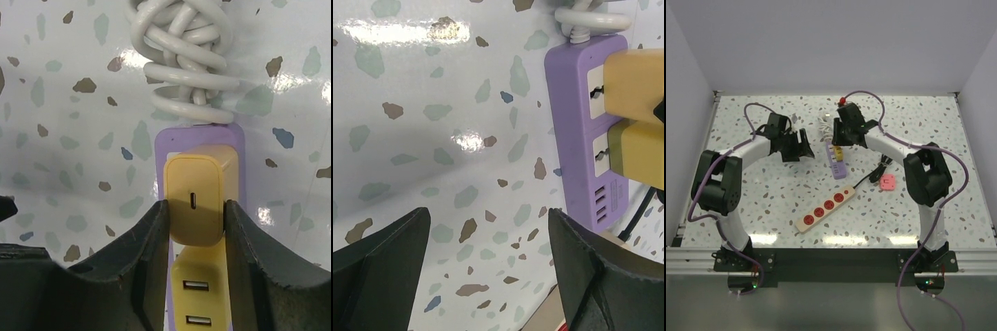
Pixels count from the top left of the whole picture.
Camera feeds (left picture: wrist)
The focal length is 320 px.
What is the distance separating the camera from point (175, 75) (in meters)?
0.166

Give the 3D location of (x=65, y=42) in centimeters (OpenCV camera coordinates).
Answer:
(-7.0, -8.7, 23.7)

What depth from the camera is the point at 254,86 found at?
193 millimetres

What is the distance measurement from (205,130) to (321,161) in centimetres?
7.4

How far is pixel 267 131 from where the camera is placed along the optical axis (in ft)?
0.638

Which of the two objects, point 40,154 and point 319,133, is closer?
point 319,133

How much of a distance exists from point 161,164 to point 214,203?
0.192 ft

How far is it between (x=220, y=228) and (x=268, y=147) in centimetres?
7.9

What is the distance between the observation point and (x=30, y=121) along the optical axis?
26.1 cm

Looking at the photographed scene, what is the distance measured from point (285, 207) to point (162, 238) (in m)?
0.123

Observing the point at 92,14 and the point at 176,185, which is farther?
the point at 92,14

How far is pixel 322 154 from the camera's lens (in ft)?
0.605

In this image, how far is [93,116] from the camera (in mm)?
239

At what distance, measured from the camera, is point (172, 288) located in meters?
0.151

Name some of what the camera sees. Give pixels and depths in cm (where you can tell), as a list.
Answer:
- yellow plug [196, 189]: 14.0 cm
- white cord [182, 42]

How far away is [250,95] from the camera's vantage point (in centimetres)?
19.4

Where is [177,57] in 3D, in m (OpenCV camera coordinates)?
(0.007, -0.057, 0.171)
